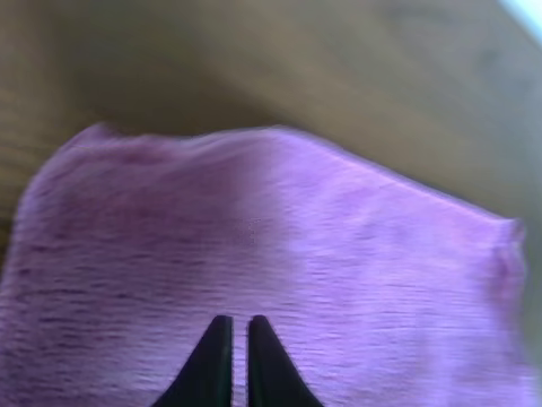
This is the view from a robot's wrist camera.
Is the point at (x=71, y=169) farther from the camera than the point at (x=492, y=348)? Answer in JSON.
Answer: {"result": false}
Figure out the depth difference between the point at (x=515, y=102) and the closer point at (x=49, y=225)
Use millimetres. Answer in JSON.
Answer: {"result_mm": 267}
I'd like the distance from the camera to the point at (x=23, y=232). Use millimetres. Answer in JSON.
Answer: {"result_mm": 102}
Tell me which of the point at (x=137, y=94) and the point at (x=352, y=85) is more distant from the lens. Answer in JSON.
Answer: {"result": "point at (x=352, y=85)"}
